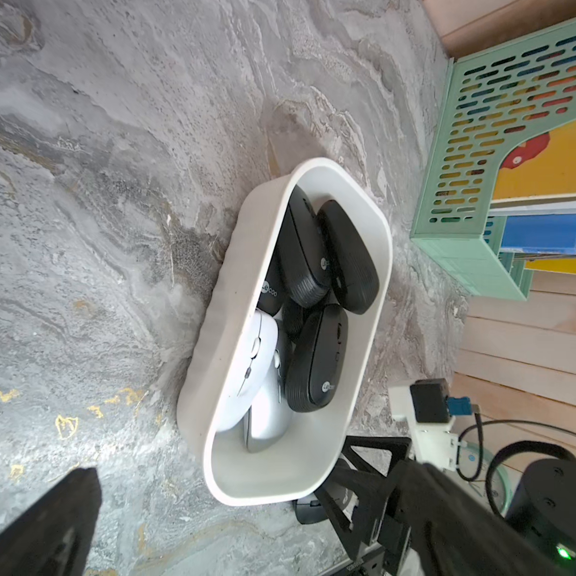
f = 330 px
Would a photo of the black mouse at pixel (313,375) taken from the same distance as one of the white storage box at pixel (280,474) show it smaller?
yes

If your backpack had only a little room left, which would be easier to squeeze in: the black mouse at pixel (313,375) or the white storage box at pixel (280,474)?
the black mouse

